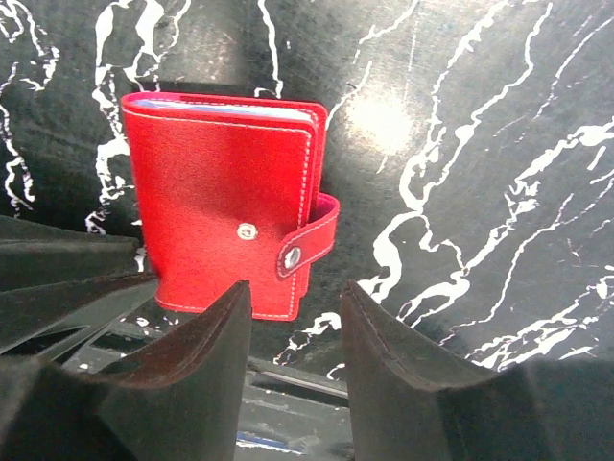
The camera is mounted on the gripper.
Question: Distance from camera to the surface at x=397, y=335: does it exceed 5.7 cm? Answer yes or no.
Answer: Yes.

Question: the surface at x=46, y=39 further from lens than the surface at x=519, y=234
Answer yes or no.
Answer: No.

Question: Checking: how far is the surface at x=605, y=280 from the surface at x=46, y=39 (centimeters)? Number only.
Answer: 29.2

Question: If I'm looking through this camera, how far away is the surface at x=495, y=185 (centimeters)? Number only.
Answer: 19.4

Question: Estimate depth: the surface at x=481, y=93. I need it in centimeters. Number only.
Answer: 16.8

Question: Give an estimate of the distance between the surface at x=397, y=335 and the surface at x=481, y=93. I need it in centimeters. Number only.
Answer: 12.0

Question: Distance of the surface at x=237, y=381 from the lens (centimeters)? Number only.
Answer: 11.1

Question: Tell me the distance from the viewpoint to the surface at x=605, y=280. I need it in centimeters. Number only.
Answer: 23.3

